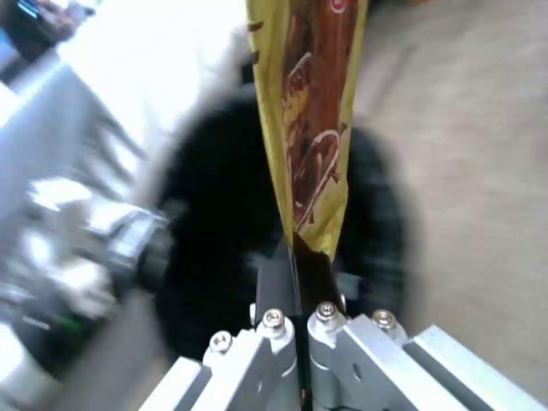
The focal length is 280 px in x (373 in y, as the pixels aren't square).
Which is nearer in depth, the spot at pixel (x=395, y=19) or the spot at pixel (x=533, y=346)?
the spot at pixel (x=533, y=346)
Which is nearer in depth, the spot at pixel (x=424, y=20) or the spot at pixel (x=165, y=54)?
the spot at pixel (x=165, y=54)
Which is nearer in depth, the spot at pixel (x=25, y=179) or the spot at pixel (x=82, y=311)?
the spot at pixel (x=82, y=311)
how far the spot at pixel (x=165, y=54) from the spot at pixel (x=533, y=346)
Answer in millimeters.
about 722 mm
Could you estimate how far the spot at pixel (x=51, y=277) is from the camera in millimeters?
about 229 mm
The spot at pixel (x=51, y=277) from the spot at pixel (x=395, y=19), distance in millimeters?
about 1198 mm
